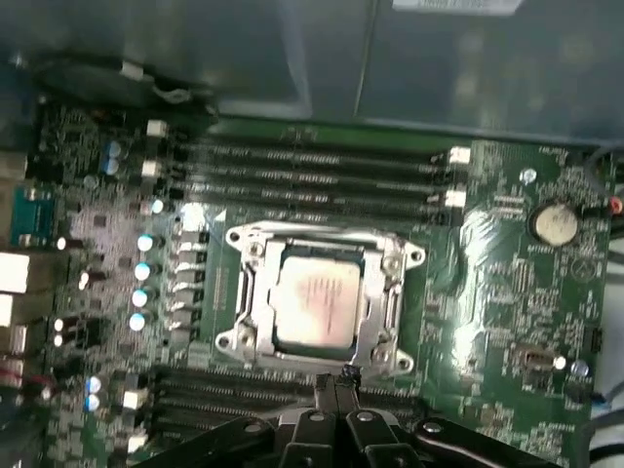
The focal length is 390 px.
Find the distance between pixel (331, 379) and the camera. around 150mm
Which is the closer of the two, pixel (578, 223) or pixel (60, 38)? pixel (60, 38)
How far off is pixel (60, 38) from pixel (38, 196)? around 101mm
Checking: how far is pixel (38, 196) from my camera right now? around 207mm
